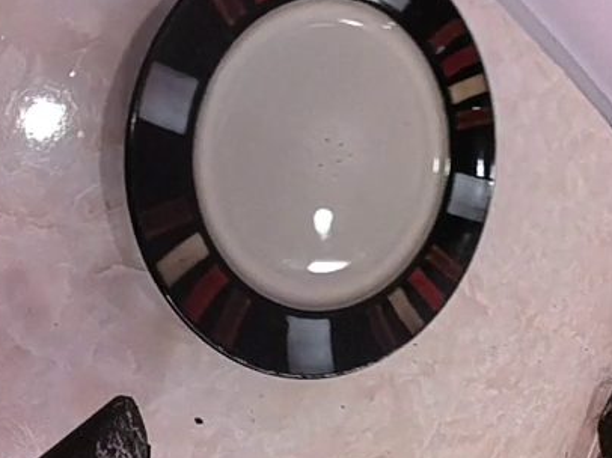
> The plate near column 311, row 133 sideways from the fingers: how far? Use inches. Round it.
left: 1
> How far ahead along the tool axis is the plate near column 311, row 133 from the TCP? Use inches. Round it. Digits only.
7
